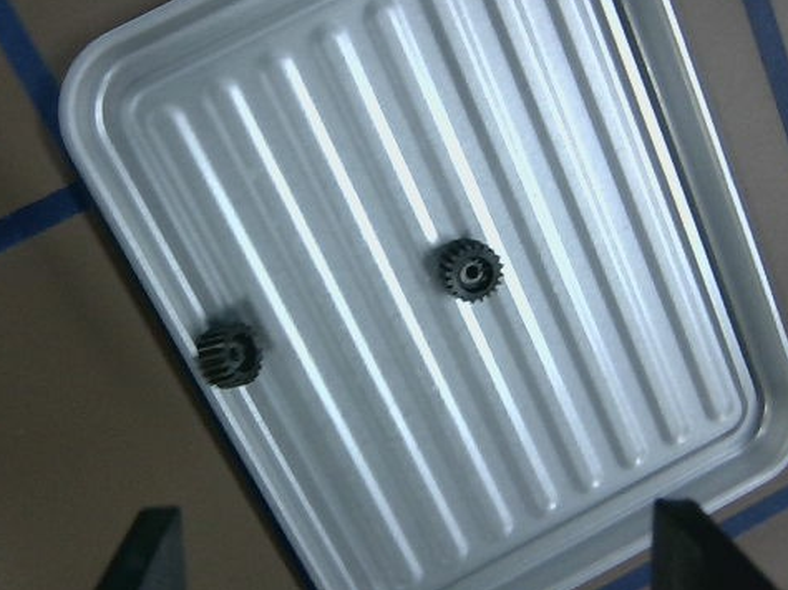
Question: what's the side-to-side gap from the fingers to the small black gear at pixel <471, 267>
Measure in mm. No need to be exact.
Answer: right by 30 millimeters

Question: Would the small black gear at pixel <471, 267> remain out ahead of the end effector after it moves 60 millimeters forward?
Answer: yes

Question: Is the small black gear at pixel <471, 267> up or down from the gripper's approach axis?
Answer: up

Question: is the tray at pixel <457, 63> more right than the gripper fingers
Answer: yes

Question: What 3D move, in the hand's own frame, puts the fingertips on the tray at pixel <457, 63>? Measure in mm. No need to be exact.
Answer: right by 23 millimeters, up by 107 millimeters, forward by 119 millimeters

